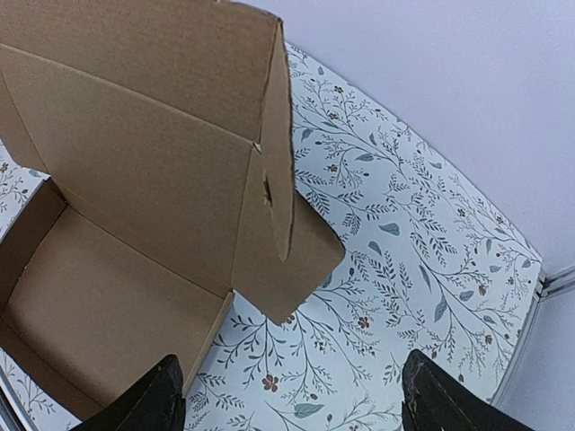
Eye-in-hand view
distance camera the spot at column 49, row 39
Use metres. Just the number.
0.112
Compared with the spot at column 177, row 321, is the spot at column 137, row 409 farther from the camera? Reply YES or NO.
NO
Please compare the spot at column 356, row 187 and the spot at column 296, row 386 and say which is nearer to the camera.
spot at column 296, row 386
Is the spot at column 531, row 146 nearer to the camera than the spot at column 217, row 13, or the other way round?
spot at column 217, row 13
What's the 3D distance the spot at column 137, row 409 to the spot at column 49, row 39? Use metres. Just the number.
0.179
